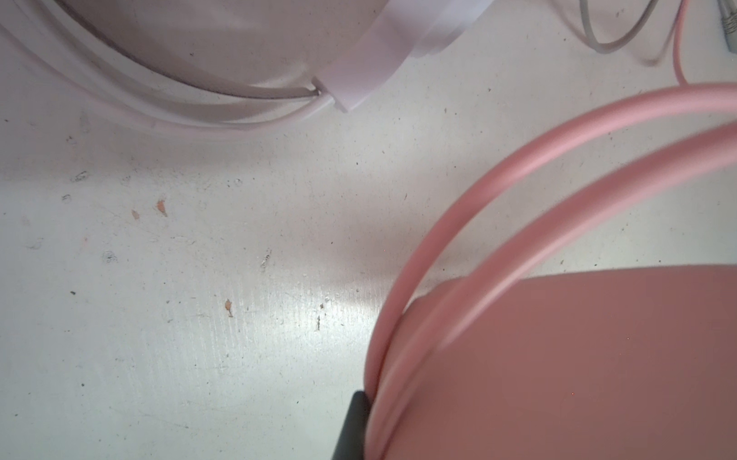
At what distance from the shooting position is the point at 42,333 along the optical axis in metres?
0.158

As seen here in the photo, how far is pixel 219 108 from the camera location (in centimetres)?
16.2

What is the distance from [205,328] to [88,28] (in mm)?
142

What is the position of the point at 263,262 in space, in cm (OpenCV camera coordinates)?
(-6.3, 1.9, 18.5)

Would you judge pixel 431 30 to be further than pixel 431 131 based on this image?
No

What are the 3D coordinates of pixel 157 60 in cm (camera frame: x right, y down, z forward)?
(-10.1, -7.6, 15.0)

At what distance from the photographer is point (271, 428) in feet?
0.692

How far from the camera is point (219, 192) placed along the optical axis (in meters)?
0.170

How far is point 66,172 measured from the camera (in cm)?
14.8

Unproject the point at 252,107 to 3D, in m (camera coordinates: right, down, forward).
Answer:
(-0.062, -0.061, 0.167)

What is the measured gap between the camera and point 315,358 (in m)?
0.210

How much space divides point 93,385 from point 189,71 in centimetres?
16.8

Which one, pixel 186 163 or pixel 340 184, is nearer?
pixel 186 163

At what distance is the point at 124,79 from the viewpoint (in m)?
0.147

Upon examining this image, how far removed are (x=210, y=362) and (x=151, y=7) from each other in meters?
0.179

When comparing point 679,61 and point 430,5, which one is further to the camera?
point 679,61

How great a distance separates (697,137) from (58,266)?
0.233 meters

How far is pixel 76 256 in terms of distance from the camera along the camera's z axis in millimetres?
156

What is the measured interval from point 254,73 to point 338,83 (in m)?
0.064

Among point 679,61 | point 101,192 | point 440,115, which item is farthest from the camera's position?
point 679,61

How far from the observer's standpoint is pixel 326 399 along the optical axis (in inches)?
8.67

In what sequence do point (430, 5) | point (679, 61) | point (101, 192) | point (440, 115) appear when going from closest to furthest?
1. point (430, 5)
2. point (101, 192)
3. point (440, 115)
4. point (679, 61)

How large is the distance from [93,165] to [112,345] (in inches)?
3.58
